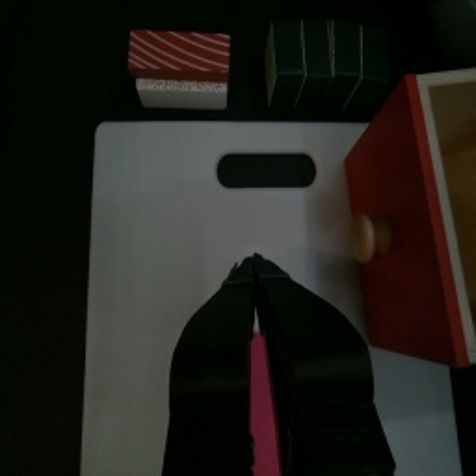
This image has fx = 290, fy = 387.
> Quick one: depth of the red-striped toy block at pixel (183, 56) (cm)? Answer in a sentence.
Measured from the camera, the red-striped toy block at pixel (183, 56) is 21.3 cm away.
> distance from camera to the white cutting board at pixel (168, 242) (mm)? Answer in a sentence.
The distance between the lens and the white cutting board at pixel (168, 242) is 221 mm.
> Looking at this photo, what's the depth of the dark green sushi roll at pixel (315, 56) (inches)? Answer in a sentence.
The distance from the camera to the dark green sushi roll at pixel (315, 56) is 8.5 in.
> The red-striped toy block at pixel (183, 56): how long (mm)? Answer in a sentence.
The longest measurement of the red-striped toy block at pixel (183, 56) is around 72 mm.
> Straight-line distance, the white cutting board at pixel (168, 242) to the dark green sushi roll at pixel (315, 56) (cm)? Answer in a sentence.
From the white cutting board at pixel (168, 242) to the dark green sushi roll at pixel (315, 56) it is 15.2 cm.
